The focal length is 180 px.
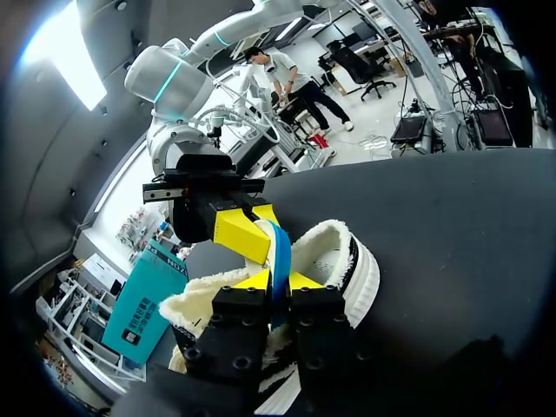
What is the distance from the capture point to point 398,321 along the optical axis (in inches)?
3.49

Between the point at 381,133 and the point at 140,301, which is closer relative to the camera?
the point at 140,301

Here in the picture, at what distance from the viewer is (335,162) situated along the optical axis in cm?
185.6

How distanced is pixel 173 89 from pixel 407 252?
0.370 m

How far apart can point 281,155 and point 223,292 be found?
1.481 metres

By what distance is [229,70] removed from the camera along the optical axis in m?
3.989

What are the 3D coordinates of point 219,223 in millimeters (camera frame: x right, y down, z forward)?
(-40, 13, 116)

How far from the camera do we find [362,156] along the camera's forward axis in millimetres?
1590

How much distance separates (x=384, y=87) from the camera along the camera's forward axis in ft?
7.524

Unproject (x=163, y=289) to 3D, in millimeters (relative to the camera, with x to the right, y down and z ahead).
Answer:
(-264, 195, 325)

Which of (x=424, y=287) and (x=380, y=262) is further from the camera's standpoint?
(x=380, y=262)

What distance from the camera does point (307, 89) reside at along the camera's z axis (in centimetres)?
199.2

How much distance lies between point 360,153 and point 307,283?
182.9cm

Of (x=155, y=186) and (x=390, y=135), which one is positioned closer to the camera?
(x=155, y=186)

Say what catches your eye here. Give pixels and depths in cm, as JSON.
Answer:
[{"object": "blue insole", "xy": [280, 247], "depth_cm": 10.0}]

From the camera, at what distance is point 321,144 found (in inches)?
81.74

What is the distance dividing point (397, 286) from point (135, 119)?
483.9 centimetres

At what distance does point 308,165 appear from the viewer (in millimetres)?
1776
